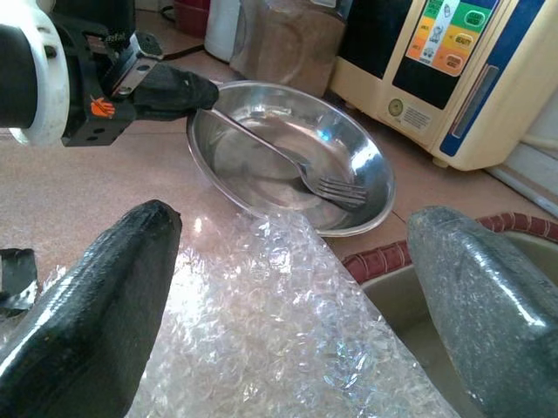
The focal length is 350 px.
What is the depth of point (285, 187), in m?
0.282
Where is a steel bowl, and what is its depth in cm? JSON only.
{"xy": [289, 117], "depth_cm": 32.4}
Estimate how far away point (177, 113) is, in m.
0.237
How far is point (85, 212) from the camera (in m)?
0.220
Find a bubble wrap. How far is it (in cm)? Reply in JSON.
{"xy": [270, 333], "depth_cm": 14.1}
